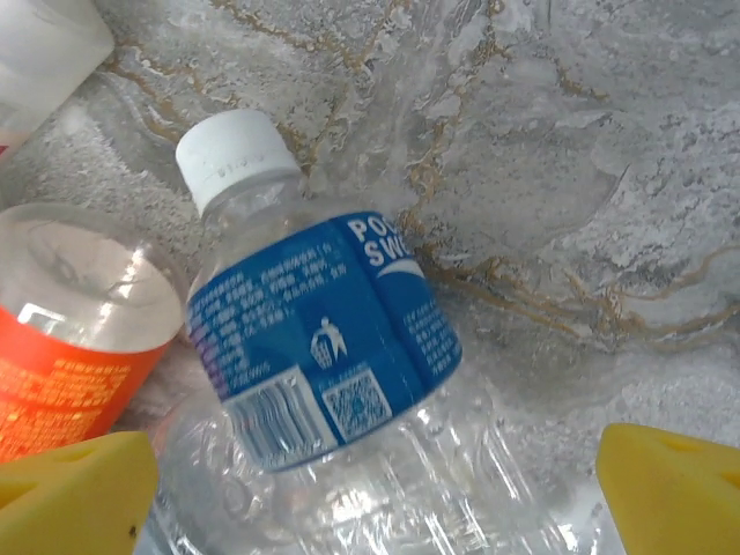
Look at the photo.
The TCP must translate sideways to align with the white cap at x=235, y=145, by 3.6 cm to the left.
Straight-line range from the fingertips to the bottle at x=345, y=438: 0.7 cm.
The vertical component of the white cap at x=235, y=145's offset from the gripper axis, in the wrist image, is 5.3 cm up.
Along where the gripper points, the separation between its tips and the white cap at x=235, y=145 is 5.2 cm.
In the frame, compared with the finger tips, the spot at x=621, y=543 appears lower.
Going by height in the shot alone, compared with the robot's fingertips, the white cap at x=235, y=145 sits higher.
